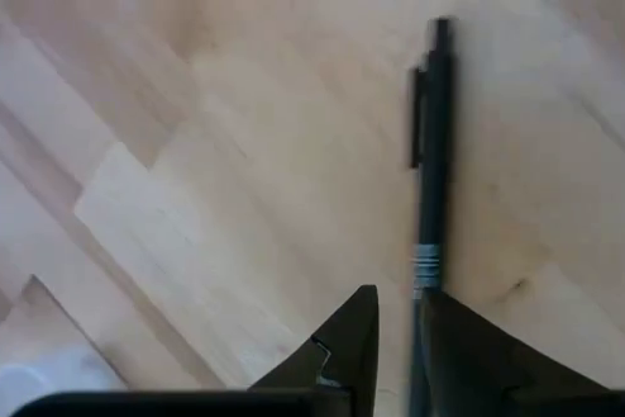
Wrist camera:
How much approach distance remains between the fingertips and the black pen?
Roughly 4.4 cm ahead of the tips.

What planar nudge makes the fingers point straight at the black pen?
Move 1.2 cm to the right and 5.7 cm up.

